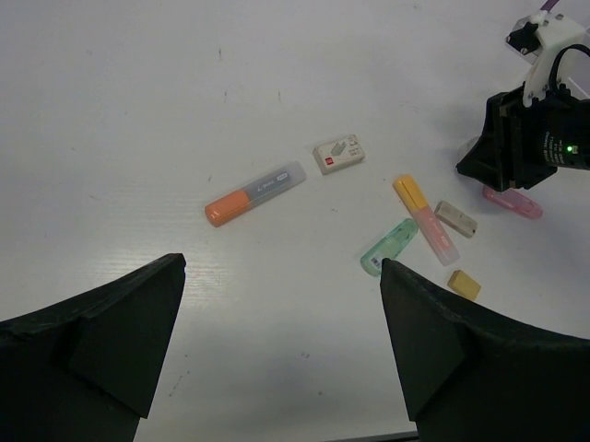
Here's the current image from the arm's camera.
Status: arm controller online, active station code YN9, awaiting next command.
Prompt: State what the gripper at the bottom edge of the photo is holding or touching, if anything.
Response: The gripper's two dark jaws are open and nothing is held between them.

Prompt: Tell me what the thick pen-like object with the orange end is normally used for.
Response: It looks like a marker or highlighter, which is normally used for marking or highlighting text.

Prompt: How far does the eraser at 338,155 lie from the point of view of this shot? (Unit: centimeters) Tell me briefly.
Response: Seen from the camera, the eraser at 338,155 lies at a depth of 41.6 centimetres.

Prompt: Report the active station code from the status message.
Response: YN9

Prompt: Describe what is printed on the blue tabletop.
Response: The tabletop is not blue; it is a plain whitish-grey surface with a few small marks.

